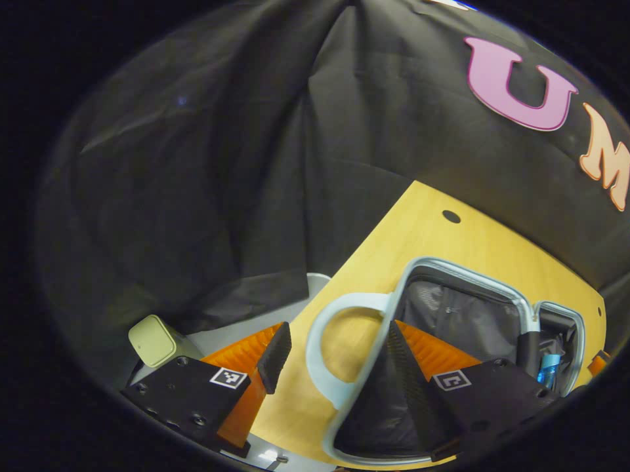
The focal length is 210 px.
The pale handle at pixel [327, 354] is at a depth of 0.185 m.
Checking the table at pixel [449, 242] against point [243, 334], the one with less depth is the table at pixel [449, 242].
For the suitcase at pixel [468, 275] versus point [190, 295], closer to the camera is the suitcase at pixel [468, 275].
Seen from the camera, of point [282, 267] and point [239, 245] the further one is point [282, 267].
